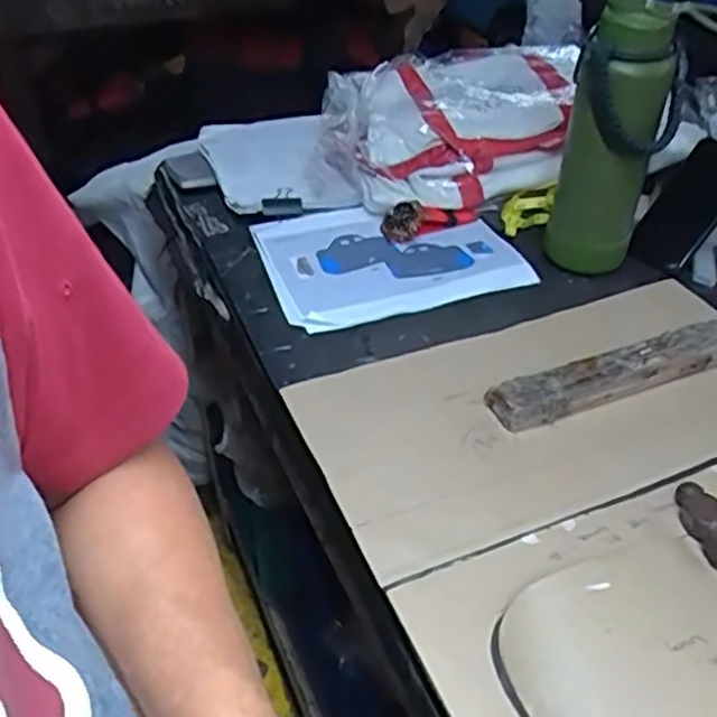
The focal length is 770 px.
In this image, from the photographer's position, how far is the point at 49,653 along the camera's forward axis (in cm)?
26.3

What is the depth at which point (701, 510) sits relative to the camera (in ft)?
1.984

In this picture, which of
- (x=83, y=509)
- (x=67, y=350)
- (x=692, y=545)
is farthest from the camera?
(x=692, y=545)

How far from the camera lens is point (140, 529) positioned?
356 mm

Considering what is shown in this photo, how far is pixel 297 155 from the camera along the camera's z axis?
110.6cm

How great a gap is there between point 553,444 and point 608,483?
6.5cm

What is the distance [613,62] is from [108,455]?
2.079ft

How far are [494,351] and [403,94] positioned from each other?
46.8cm

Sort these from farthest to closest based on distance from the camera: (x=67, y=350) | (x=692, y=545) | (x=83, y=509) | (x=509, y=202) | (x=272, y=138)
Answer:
1. (x=272, y=138)
2. (x=509, y=202)
3. (x=692, y=545)
4. (x=83, y=509)
5. (x=67, y=350)

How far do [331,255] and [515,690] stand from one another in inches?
21.59

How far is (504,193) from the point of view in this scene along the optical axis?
100.1 cm

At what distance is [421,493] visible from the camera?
25.16 inches

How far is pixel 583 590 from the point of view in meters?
0.544

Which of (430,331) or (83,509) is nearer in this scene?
(83,509)

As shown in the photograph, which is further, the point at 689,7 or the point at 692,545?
the point at 689,7

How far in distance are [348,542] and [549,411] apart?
222mm

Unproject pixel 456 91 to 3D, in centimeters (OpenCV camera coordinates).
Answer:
(13.3, -36.4, 104.5)

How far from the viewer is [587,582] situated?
21.73 inches

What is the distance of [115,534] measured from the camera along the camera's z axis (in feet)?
1.149

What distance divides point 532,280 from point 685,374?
0.701 feet

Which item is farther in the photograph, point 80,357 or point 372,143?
point 372,143

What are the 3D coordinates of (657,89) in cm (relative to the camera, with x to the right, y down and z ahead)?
(29.7, -26.8, 76.3)

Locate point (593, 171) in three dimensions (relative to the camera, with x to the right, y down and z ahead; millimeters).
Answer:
(273, -217, 892)
